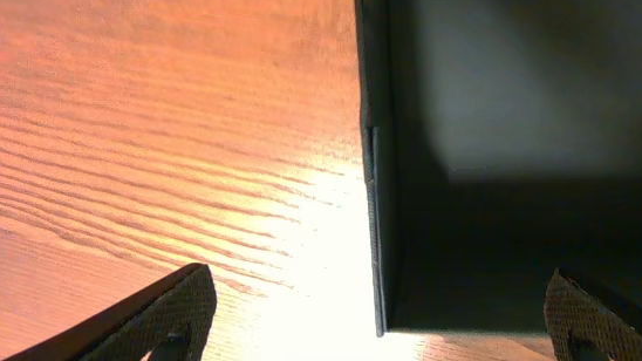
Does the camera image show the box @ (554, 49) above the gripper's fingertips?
Yes.
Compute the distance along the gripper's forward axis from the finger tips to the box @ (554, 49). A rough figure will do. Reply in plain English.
Estimated 122 mm.
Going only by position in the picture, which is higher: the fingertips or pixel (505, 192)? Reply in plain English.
Pixel (505, 192) is higher in the picture.
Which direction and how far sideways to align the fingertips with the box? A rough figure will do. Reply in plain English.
Approximately 90 mm to the right.
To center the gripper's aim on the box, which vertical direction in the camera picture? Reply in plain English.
I'd say up.
